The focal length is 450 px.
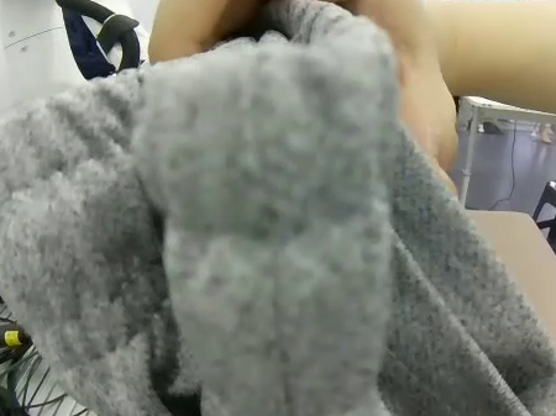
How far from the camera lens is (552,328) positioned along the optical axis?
0.534 m

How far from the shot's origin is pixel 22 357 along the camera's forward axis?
68.8cm

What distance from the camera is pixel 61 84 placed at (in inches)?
28.25

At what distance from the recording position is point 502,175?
2.951m

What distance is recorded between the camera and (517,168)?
304.5 cm

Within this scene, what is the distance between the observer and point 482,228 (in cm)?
78.0
